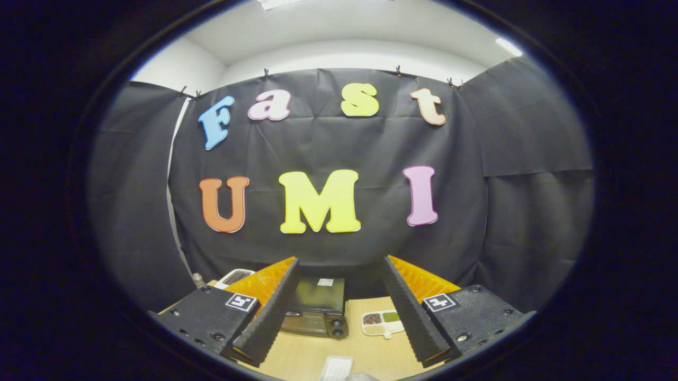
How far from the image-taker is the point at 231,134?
67.9cm

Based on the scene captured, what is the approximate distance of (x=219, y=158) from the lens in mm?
672

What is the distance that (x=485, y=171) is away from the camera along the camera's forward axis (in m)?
0.712

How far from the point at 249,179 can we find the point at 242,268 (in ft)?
1.646

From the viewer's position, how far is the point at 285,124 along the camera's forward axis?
710mm

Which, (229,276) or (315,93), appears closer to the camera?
(229,276)

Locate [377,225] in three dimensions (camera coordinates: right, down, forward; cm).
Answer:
(14.3, 15.7, 70.5)

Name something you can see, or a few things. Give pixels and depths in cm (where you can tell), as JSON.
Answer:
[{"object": "shut toaster oven", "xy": [317, 307], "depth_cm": 36.3}, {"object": "desk", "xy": [365, 352]}]

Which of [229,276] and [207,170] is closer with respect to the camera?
[229,276]

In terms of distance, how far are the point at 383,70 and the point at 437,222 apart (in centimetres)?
103.1

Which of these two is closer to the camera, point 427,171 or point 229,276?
point 229,276

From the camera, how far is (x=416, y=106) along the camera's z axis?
74.1cm

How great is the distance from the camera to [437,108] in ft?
2.431

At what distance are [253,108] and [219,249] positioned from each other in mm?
850

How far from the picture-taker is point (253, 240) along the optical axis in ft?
2.206

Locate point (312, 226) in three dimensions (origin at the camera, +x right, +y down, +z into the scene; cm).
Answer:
(-13.3, 16.2, 70.2)

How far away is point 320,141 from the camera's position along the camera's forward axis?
72.3 cm

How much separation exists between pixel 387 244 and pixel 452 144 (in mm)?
664
